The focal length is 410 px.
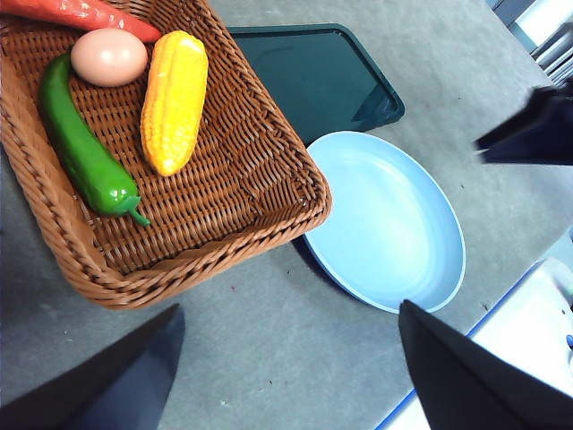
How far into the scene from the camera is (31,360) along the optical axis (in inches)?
9.51

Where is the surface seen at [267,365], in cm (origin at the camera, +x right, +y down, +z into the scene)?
(-1.9, 11.1, 30.1)

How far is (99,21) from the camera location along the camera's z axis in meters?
0.331

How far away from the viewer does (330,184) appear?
0.416 metres

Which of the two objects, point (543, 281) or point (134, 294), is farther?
point (543, 281)

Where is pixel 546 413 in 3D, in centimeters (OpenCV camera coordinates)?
(4.2, 3.3, 6.7)

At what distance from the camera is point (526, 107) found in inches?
11.71

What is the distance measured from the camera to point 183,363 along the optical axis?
27.7cm

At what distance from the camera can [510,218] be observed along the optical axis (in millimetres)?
540

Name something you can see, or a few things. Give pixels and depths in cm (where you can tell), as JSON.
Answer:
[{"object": "red-orange carrot", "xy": [81, 13]}, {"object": "green pepper", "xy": [85, 148], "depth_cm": 27.5}, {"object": "brown wicker basket", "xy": [260, 192], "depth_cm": 35.2}, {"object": "tan egg", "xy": [110, 55], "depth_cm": 31.6}, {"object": "corn", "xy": [175, 99], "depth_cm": 30.9}]

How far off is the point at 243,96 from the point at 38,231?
7.44 inches

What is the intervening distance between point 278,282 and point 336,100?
254 mm

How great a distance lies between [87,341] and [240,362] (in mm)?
102

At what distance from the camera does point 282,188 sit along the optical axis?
34.0 cm

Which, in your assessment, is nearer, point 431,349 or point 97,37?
point 431,349

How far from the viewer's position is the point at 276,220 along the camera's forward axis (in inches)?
12.08

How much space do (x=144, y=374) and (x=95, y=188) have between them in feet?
0.670

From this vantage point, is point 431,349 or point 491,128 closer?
point 431,349
